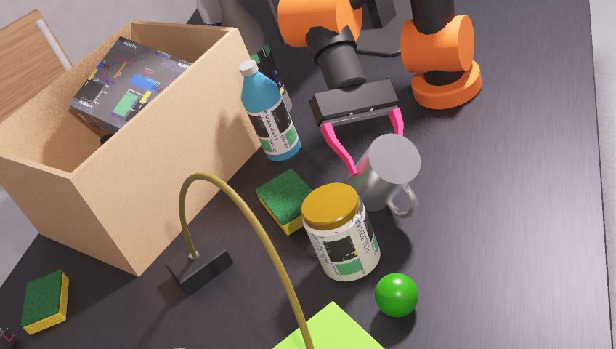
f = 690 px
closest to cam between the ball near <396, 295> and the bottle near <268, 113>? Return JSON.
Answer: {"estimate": "ball"}
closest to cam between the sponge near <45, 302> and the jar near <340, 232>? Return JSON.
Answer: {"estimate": "jar"}
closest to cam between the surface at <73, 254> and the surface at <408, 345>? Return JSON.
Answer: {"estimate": "surface at <408, 345>"}
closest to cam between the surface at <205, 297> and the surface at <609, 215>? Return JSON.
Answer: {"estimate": "surface at <205, 297>"}
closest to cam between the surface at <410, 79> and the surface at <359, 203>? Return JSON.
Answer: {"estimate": "surface at <359, 203>"}
